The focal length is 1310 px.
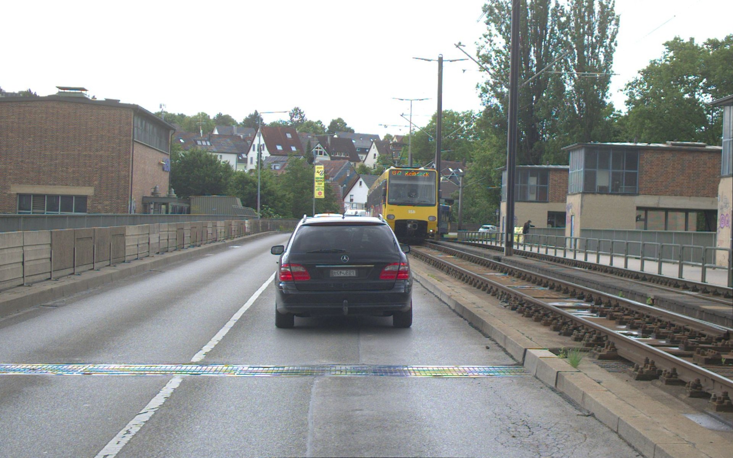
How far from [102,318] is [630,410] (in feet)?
34.8

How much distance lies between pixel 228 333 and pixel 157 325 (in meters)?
1.38

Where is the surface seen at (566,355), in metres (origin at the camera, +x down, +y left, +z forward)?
(1.30, -2.02, 13.03)

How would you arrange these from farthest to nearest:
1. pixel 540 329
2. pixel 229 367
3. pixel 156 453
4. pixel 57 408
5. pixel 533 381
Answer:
pixel 540 329, pixel 229 367, pixel 533 381, pixel 57 408, pixel 156 453

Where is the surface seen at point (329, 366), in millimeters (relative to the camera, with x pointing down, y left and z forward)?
(1382, 339, 12758)

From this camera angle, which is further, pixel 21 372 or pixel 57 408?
pixel 21 372

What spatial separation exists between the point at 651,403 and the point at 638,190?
57667 mm

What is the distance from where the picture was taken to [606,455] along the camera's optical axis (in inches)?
317

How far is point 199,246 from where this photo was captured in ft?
152

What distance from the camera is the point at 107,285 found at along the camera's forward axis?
2553 cm

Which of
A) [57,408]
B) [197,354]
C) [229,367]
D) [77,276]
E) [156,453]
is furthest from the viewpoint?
[77,276]

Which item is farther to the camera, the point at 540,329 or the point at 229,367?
the point at 540,329

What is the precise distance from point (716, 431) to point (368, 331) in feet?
29.0

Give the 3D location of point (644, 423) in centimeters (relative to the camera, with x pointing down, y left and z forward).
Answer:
(127, -180, 840)

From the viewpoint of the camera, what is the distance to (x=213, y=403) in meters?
10.1

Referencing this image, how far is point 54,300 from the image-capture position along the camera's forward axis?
68.6ft

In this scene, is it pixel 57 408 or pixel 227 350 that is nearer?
pixel 57 408

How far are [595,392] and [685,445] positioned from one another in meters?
2.17

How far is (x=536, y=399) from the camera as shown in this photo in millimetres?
10472

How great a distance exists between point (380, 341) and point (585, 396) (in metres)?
5.39

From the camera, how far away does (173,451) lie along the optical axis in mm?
8166

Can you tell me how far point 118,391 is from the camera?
1077cm

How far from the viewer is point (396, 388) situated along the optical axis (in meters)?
11.1
